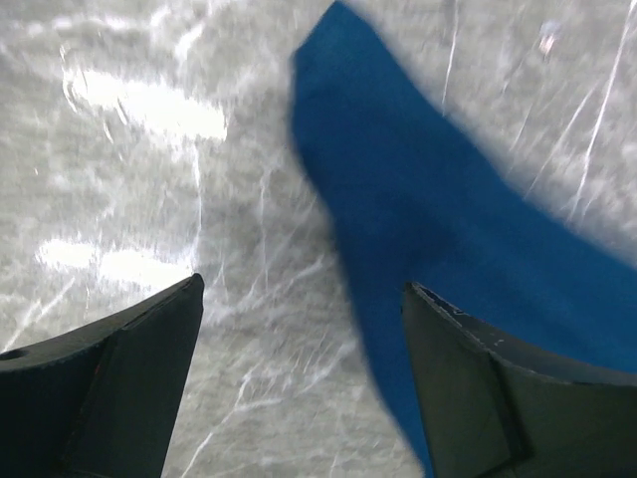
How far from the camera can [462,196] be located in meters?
0.223

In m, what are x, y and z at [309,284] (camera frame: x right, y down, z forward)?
(-0.005, 0.025, 0.225)

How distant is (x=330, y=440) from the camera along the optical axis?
0.256 meters

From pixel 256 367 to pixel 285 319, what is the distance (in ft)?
0.117

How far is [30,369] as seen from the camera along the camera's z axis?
6.2 cm

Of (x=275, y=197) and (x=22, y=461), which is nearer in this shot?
(x=22, y=461)

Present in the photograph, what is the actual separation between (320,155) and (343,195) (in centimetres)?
2.5

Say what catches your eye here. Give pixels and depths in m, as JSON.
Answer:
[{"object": "counter", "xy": [149, 199], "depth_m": 0.199}, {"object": "t-shirt", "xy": [448, 249], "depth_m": 0.230}]

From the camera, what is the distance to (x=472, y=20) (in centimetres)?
20.0

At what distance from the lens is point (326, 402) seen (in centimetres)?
24.8

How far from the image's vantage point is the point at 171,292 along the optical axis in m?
0.124

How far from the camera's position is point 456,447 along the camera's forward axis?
3.58 inches

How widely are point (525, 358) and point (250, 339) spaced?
17.4cm

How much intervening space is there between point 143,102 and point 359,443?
0.244 m

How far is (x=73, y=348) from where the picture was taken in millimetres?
80

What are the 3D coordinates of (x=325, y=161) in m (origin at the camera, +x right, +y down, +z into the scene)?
(0.005, -0.042, 0.207)

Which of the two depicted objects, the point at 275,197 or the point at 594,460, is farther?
the point at 275,197

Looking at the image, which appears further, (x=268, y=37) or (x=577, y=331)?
(x=577, y=331)
